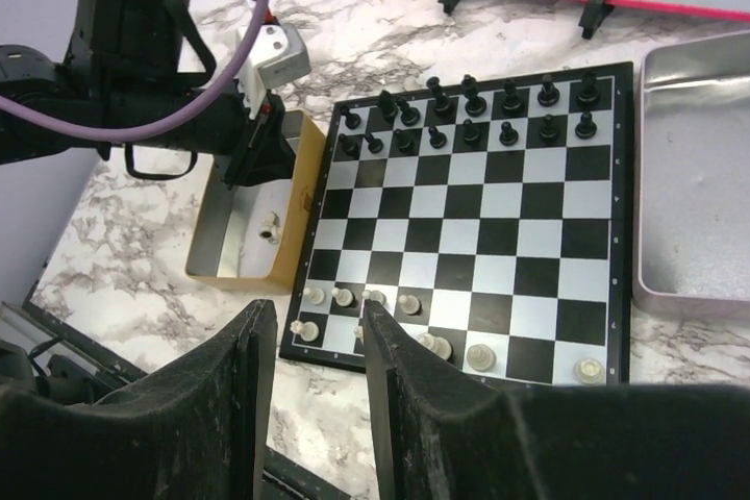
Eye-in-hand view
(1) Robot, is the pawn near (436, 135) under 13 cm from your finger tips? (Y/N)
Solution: N
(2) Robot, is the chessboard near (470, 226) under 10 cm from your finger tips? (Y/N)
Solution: N
